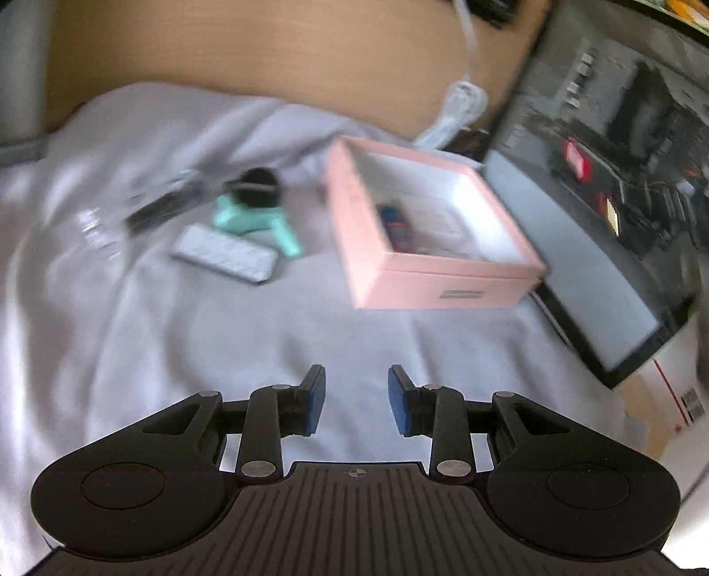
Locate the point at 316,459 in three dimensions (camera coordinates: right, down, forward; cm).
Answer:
(-2.3, 10.3, 18.5)

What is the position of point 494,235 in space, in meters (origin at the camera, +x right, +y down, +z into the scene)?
(0.176, -0.070, 0.384)

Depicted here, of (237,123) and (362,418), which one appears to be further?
(237,123)

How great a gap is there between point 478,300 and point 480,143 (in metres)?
0.260

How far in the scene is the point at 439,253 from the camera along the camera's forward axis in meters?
0.349

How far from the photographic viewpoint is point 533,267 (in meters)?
0.300

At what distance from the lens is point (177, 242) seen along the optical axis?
10.08 inches

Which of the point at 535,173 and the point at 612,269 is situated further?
the point at 535,173

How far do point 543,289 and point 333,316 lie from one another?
0.266m

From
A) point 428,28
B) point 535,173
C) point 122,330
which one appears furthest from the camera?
point 535,173

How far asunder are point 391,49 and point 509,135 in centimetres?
20.2

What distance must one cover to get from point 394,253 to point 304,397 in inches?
6.24

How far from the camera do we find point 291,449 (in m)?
0.185

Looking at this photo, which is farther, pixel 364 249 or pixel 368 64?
pixel 368 64

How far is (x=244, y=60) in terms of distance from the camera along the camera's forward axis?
11.67 inches

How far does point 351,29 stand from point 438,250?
0.946ft

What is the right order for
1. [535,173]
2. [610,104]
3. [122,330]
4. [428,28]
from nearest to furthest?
[122,330] < [610,104] < [428,28] < [535,173]

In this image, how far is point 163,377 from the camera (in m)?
0.184

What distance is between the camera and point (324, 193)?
0.381 m

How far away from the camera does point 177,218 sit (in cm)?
27.7

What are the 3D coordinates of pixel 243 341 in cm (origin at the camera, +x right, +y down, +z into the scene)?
(-7.7, 3.5, 22.4)

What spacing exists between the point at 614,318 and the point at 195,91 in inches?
20.16

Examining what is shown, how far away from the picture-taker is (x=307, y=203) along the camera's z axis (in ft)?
1.176
